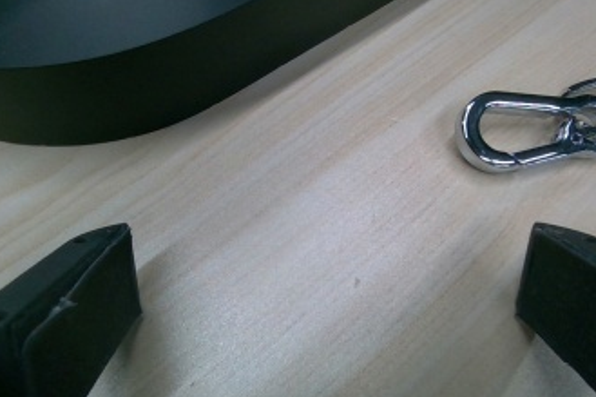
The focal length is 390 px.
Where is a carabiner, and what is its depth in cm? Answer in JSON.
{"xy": [575, 144], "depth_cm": 11.3}
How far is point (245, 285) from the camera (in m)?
0.100
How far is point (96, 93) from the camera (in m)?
0.101
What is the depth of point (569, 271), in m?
0.073
